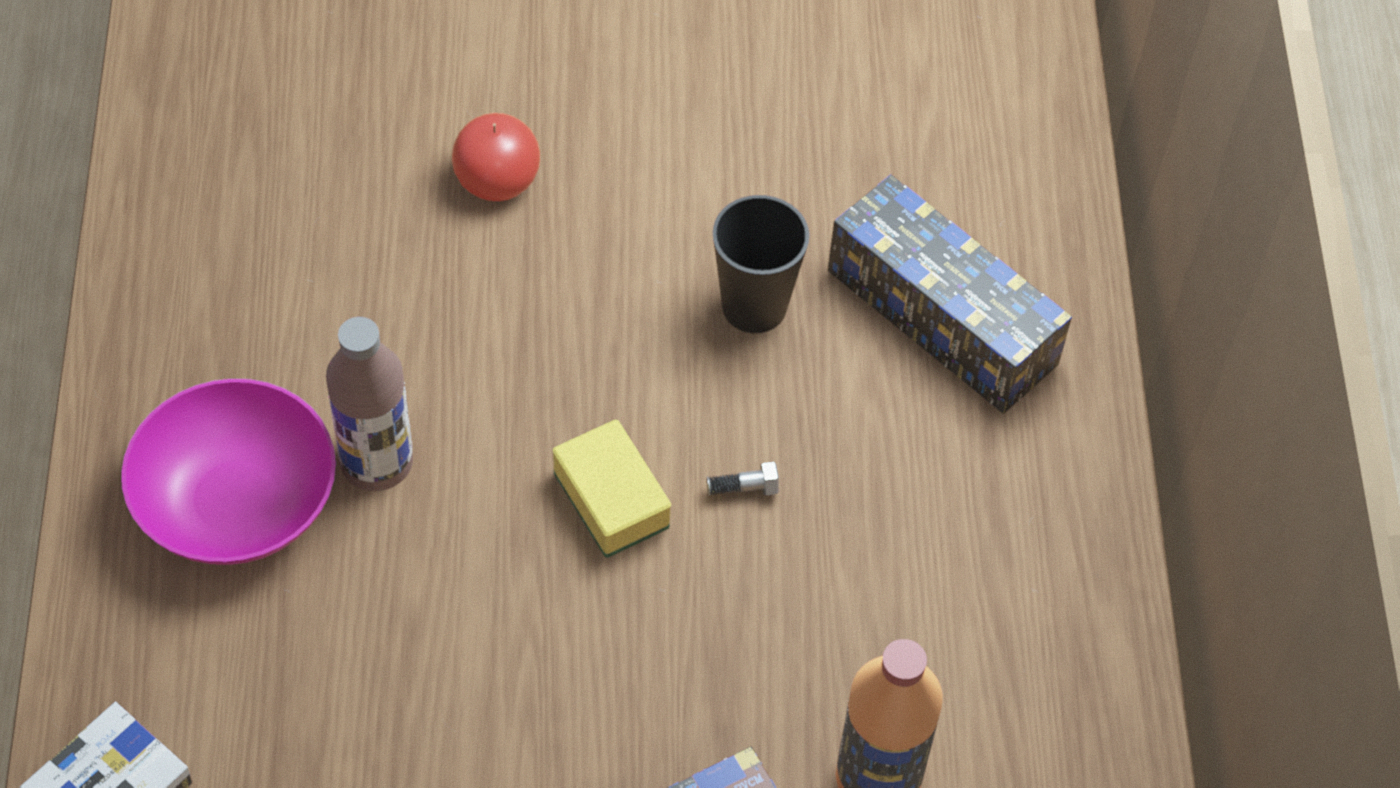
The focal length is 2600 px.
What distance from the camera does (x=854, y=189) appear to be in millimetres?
2236

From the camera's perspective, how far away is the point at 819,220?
2218 mm

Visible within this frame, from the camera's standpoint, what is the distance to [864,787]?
6.218ft

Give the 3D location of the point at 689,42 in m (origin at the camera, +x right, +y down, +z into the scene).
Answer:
(-0.009, -0.313, 2.317)

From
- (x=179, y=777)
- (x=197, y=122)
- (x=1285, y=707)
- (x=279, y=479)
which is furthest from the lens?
(x=197, y=122)

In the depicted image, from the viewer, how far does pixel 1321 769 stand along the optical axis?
5.526 ft

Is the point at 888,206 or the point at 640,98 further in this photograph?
the point at 640,98

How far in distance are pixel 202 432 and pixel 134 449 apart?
63 mm

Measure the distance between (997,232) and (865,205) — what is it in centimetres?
14.3

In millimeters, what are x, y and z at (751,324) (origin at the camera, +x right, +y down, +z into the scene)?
(42, -57, 2140)

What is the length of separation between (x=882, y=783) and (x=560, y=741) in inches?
9.79

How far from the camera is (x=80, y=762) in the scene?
1900 millimetres

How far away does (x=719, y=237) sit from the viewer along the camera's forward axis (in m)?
2.100

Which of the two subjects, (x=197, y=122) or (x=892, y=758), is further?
(x=197, y=122)

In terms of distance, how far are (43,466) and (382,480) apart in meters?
0.872

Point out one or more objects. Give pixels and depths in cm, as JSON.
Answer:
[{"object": "bolt", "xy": [746, 481], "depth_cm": 205.6}, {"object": "box", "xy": [948, 293], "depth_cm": 209.4}]

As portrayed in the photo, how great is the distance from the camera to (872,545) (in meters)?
2.051

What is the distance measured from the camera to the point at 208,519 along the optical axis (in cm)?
204.0
